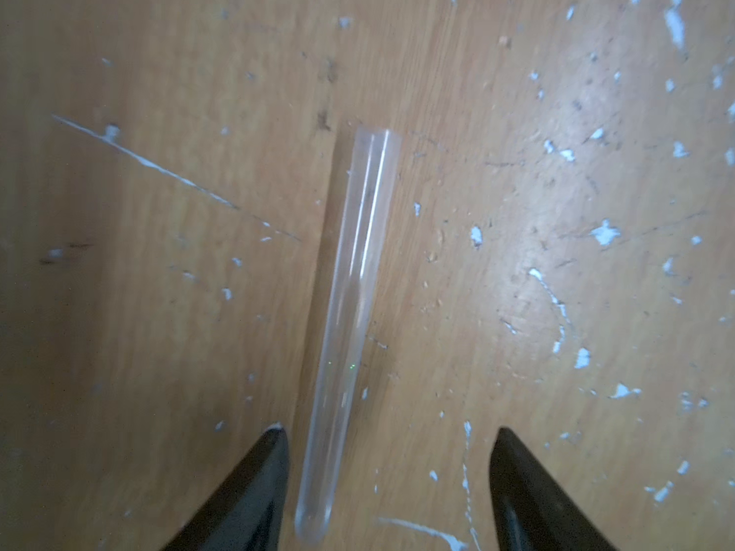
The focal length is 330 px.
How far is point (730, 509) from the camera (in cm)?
16.6
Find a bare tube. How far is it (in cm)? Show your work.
Position in the image: (376, 147)
Opposite edges: (324, 332), (364, 339)
Size in the image = √((364 − 324)² + (339 − 332)²) = 41 px
Real size ≈ 1.6 cm
Depth = focal length × real size / size in the image = 330 × 1.6 / 41 = 12.9 cm
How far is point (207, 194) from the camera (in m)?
0.11
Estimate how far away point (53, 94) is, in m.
0.10
